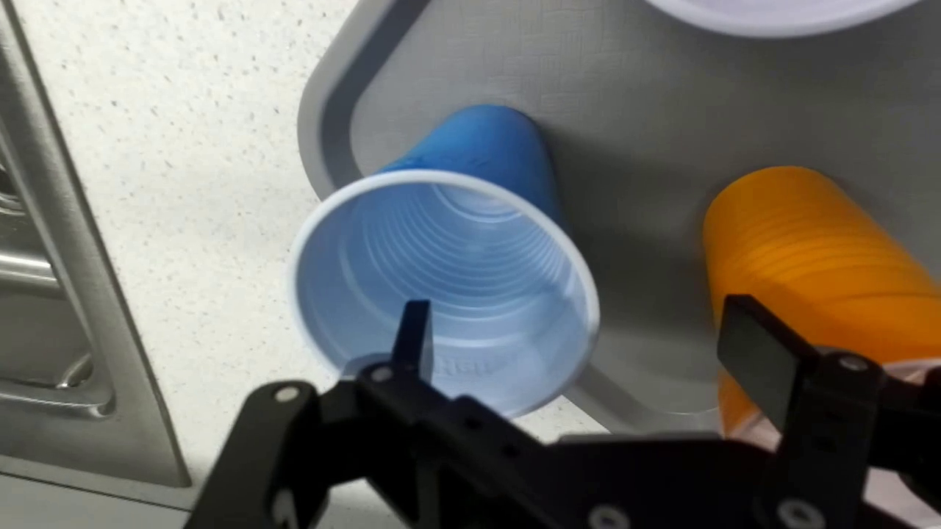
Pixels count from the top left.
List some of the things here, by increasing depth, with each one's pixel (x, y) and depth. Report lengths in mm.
orange plastic cup: [789, 239]; 176 mm
gray plastic tray: [645, 114]; 234 mm
blue plastic cup: [467, 222]; 259 mm
stainless steel sink: [80, 401]; 423 mm

